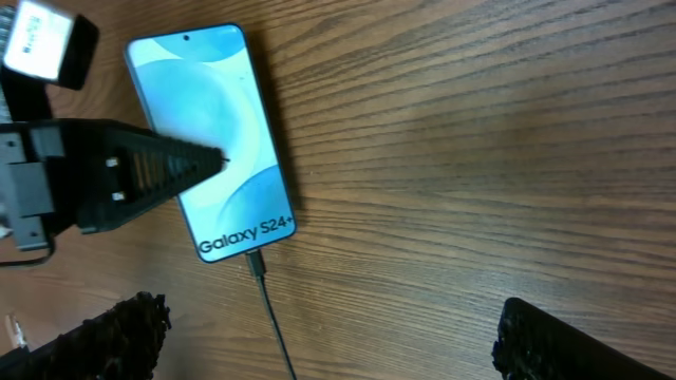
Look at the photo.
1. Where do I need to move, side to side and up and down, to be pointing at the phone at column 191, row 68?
0.092 m left, 0.051 m up
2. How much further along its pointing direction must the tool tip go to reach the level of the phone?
0.158 m
